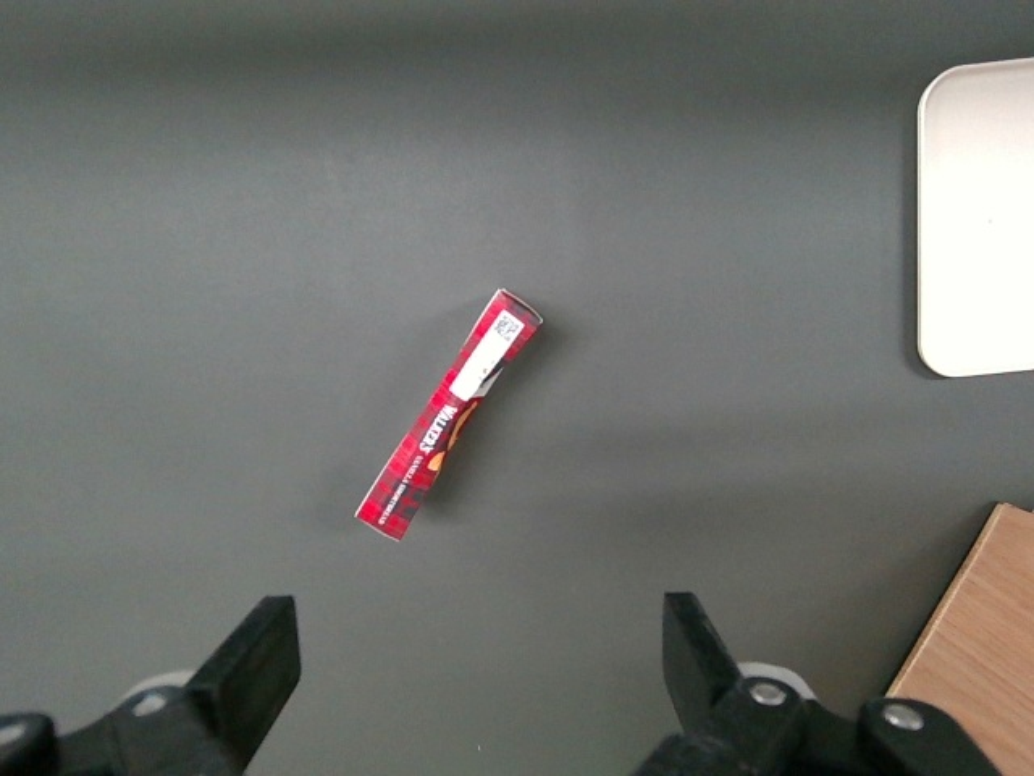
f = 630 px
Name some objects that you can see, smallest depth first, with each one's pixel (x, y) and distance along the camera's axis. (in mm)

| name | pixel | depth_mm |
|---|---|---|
| red plaid box | [506, 324] | 479 |
| white tray | [976, 133] | 528 |
| brown wooden board | [973, 660] | 557 |

